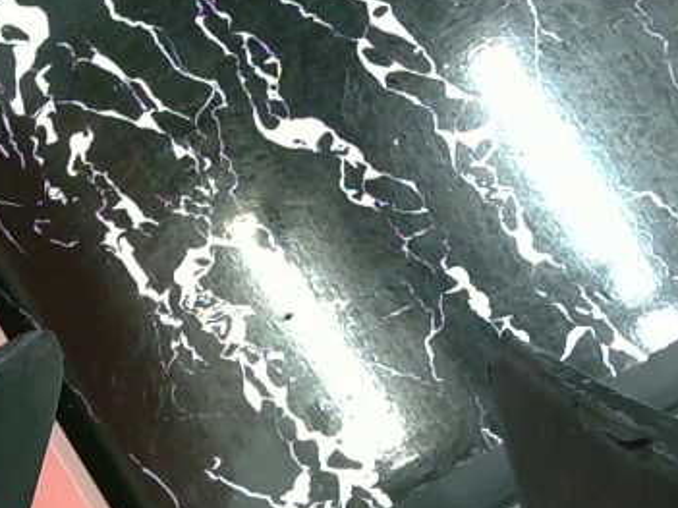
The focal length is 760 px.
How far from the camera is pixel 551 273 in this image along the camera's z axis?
1.151 ft

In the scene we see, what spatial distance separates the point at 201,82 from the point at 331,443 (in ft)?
0.60

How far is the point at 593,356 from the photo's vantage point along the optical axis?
1.171ft

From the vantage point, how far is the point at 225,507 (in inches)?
14.66

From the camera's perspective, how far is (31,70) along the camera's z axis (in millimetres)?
340

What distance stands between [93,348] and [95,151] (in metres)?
0.10

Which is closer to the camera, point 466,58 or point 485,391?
point 466,58

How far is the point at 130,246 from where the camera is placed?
1.156 ft

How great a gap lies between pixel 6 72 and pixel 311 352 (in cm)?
19.4

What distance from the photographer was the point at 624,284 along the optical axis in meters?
0.35

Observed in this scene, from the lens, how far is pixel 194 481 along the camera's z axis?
1.217ft

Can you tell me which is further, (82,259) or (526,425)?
(82,259)

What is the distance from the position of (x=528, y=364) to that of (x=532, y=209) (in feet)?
0.72

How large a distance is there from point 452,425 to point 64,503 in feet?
0.61

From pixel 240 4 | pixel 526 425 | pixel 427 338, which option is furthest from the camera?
pixel 427 338

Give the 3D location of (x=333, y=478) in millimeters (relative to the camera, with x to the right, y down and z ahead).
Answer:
(-3, 110, 369)

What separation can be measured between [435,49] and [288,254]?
11.3 cm

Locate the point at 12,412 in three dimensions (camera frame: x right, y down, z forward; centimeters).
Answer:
(-5.4, 2.6, 12.0)

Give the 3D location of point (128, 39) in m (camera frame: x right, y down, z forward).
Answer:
(-0.096, -0.098, 0.337)

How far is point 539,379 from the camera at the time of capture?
129mm

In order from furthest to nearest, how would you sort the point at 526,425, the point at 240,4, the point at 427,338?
the point at 427,338 → the point at 240,4 → the point at 526,425

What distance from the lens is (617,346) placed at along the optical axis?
35.6 cm

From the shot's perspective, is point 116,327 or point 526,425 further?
point 116,327
